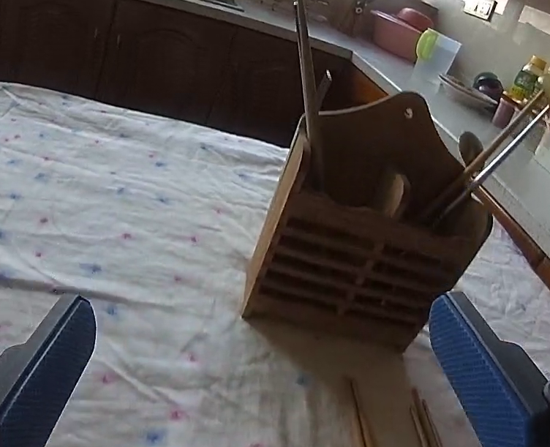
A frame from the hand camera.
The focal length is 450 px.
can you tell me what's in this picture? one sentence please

a wooden utensil holder with spoons and sticks in it stands on a white cloth with small colored spots, with blue gripper fingers in front and a kitchen counter behind.

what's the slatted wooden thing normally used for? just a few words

holding kitchen utensils

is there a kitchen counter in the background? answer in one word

yes

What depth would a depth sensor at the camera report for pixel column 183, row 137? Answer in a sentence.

The camera is 53.0 cm from pixel column 183, row 137.

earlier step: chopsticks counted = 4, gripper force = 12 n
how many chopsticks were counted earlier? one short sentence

4 chopsticks were counted earlier.

